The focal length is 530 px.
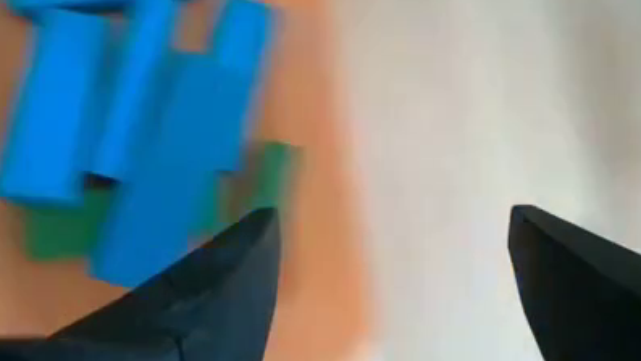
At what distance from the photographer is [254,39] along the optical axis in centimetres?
22.0

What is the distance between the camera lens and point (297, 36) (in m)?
0.244

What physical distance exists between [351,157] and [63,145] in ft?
0.399

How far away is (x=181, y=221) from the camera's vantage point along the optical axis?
206 millimetres

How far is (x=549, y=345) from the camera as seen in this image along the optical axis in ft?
0.298

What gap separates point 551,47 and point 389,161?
0.117 metres

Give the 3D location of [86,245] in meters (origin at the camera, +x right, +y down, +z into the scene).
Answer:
(-0.089, 0.025, 0.204)

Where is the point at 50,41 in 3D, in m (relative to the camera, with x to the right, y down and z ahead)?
(-0.102, -0.053, 0.197)

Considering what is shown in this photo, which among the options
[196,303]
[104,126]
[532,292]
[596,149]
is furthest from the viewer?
[596,149]

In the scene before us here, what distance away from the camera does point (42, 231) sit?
7.88 inches

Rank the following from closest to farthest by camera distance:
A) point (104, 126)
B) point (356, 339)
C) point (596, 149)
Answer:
point (104, 126) → point (356, 339) → point (596, 149)

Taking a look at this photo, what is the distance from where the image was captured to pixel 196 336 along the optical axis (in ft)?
0.210

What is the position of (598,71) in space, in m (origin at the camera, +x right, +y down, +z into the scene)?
(0.159, -0.062, 0.288)

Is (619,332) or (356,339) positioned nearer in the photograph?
(619,332)

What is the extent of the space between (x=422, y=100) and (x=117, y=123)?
14.2 centimetres

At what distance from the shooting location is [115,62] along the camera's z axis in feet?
0.678

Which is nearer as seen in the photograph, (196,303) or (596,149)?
(196,303)

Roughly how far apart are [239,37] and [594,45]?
204mm

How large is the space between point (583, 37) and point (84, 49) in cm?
25.7

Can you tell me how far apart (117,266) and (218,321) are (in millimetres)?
143

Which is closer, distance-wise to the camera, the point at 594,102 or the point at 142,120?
the point at 142,120

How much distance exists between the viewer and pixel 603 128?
0.286 m

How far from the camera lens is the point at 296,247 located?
9.43 inches
